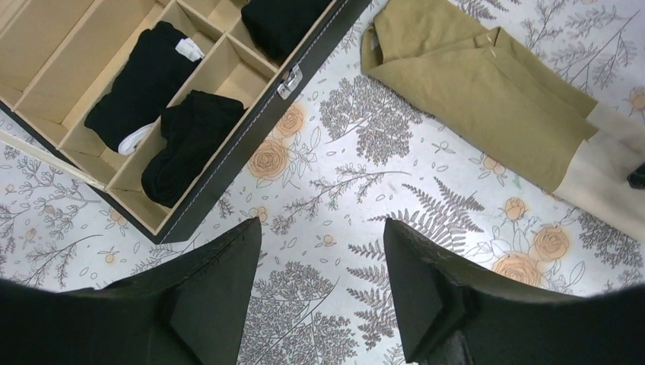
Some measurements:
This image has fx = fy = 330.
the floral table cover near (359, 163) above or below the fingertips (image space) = above
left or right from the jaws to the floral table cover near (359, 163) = right
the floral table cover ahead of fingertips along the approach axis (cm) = 12.3
